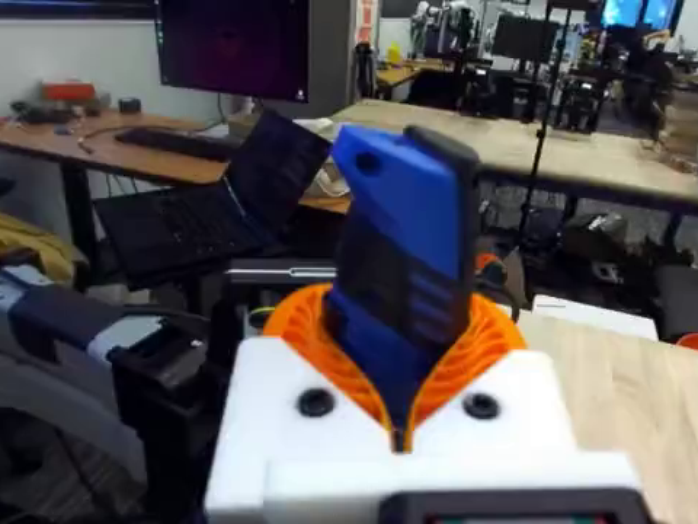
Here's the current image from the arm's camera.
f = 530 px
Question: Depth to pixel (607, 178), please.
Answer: 194.3 centimetres

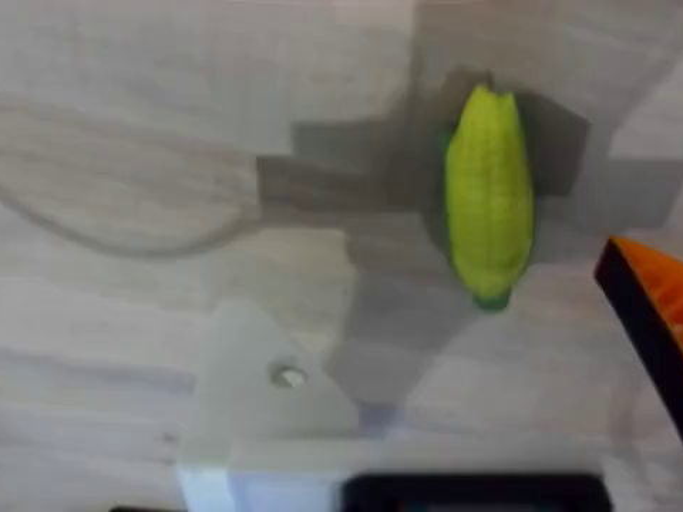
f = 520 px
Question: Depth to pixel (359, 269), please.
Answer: 24.2 centimetres

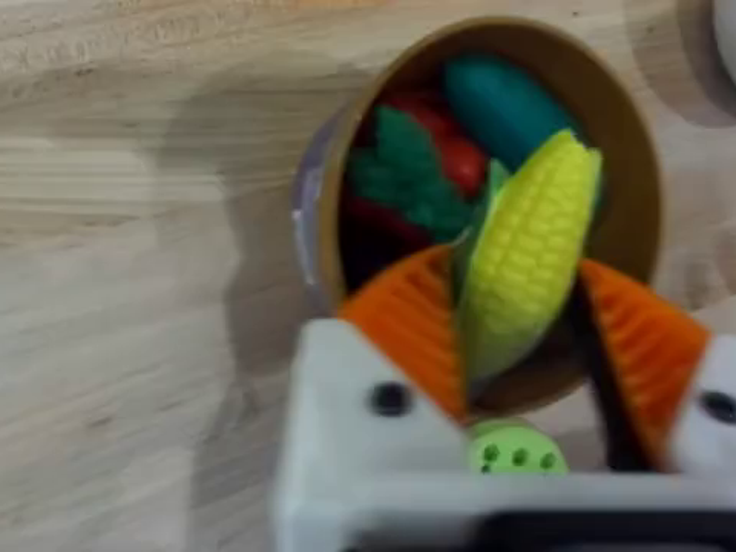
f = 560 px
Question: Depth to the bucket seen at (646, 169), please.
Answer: 23.7 centimetres

